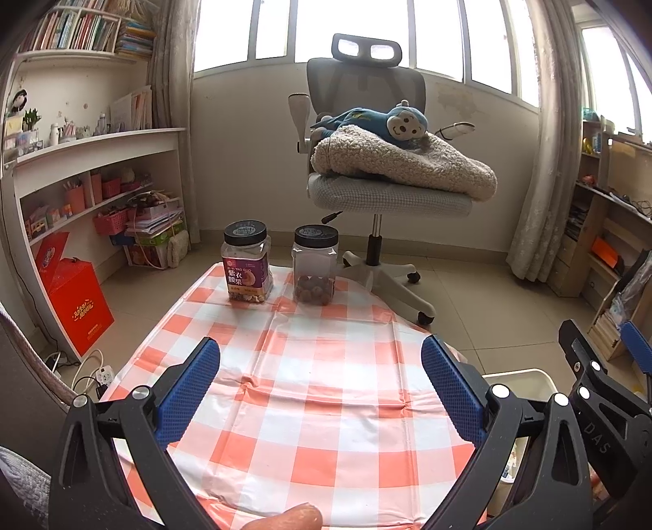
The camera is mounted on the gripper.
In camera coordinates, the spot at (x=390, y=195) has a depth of 0.56m.
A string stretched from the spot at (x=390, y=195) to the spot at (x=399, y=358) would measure 0.37m.
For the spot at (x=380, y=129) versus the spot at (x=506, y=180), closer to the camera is the spot at (x=380, y=129).
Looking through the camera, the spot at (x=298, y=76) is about 1.02m away.
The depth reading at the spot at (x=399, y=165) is 0.55m.
